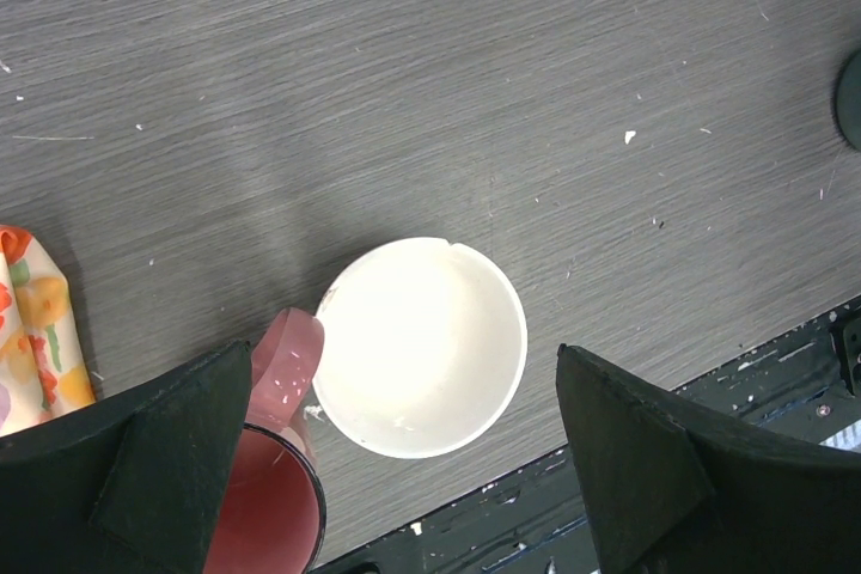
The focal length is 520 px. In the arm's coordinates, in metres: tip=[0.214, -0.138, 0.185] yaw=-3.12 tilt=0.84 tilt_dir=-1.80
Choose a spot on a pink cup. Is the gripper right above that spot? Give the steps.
Pink cup: at (272, 520)
Going straight down, the gripper lands at: (339, 307)
Gap right in the picture ≈ -0.037 m
Gap up in the picture ≈ -0.095 m
Picture right, in the arm's axes = (cos(yaw), sin(yaw)) = (cos(-3.12), sin(-3.12)) = (-1.000, -0.022)
Picture up, in the arm's axes = (-sin(yaw), cos(yaw)) = (0.022, -1.000)
Move = gap right * picture right + gap up * picture up = -0.037 * (-1.000, -0.022) + (-0.095) * (0.022, -1.000) = (0.035, 0.096) m
Goal = tip + move = (0.214, -0.138) + (0.035, 0.096) = (0.249, -0.042) m
Length of the move = sqrt(0.035^2 + 0.096^2) = 0.102 m
Lined up (within 0.02 m)? 0.102 >= 0.02, so no
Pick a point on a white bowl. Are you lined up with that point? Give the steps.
White bowl: at (420, 313)
Going straight down, the gripper lands at: (339, 307)
Gap right in the picture ≈ 0.054 m
Gap up in the picture ≈ -0.008 m
Picture right, in the arm's axes = (cos(yaw), sin(yaw)) = (cos(-3.12), sin(-3.12)) = (-1.000, -0.022)
Picture up, in the arm's axes = (-sin(yaw), cos(yaw)) = (0.022, -1.000)
Move = gap right * picture right + gap up * picture up = 0.054 * (-1.000, -0.022) + (-0.008) * (0.022, -1.000) = (-0.054, 0.007) m
Goal = tip + move = (0.214, -0.138) + (-0.054, 0.007) = (0.160, -0.131) m
Length of the move = sqrt((-0.054)^2 + 0.007^2) = 0.054 m
Lined up (within 0.02 m)? 0.054 >= 0.02, so no
